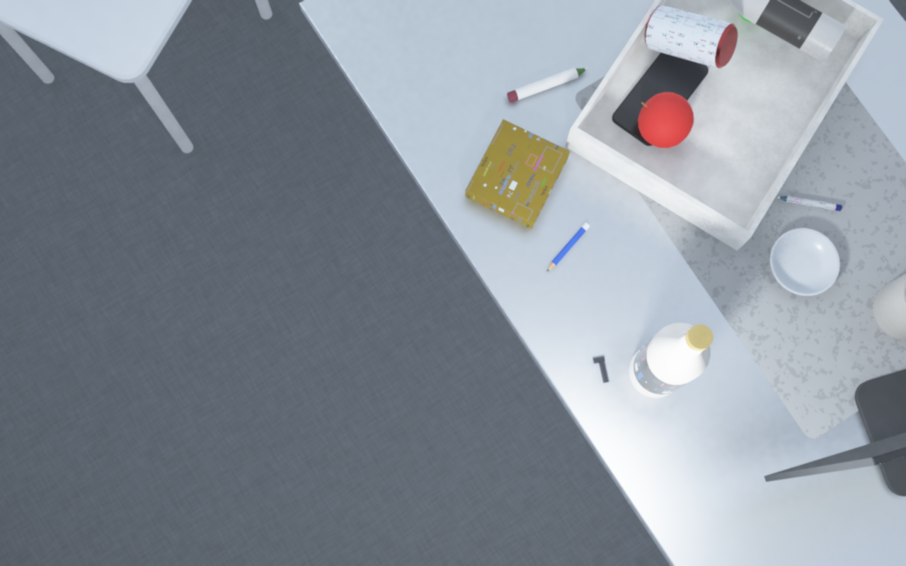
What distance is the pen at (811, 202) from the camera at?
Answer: 1.66 m
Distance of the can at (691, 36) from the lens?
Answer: 1.61 m
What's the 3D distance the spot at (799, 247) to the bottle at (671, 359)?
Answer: 0.38 m
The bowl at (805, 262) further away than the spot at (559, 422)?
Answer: no
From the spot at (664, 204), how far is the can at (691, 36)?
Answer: 0.25 m
